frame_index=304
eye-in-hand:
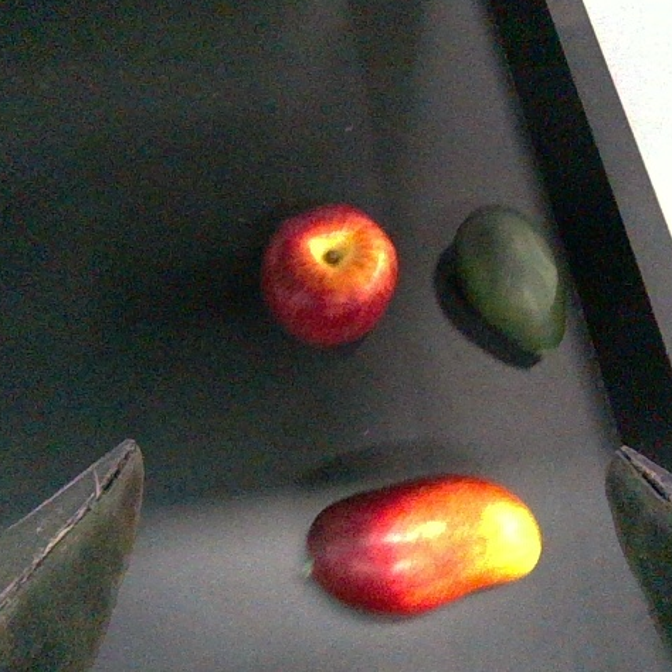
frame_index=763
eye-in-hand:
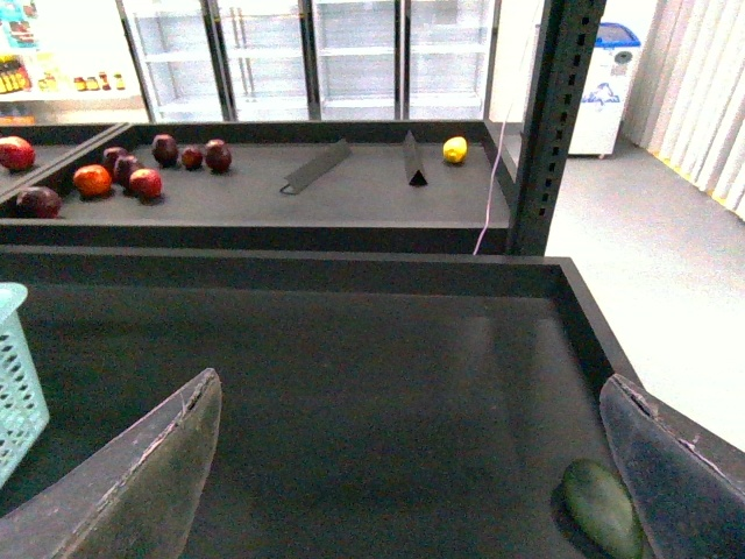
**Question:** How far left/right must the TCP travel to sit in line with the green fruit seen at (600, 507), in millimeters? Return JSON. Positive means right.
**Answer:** {"right_mm": 211}

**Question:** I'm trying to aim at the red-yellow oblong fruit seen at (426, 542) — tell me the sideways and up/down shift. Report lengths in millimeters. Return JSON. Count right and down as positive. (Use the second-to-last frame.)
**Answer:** {"right_mm": 40, "down_mm": 154}

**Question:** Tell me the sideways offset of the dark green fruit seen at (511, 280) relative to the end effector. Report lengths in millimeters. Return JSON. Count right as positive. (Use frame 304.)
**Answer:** {"right_mm": 100}

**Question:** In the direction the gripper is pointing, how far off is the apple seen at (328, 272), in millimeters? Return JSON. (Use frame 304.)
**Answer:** {"result_mm": 211}

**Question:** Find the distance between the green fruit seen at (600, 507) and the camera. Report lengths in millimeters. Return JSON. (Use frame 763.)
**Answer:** {"result_mm": 444}

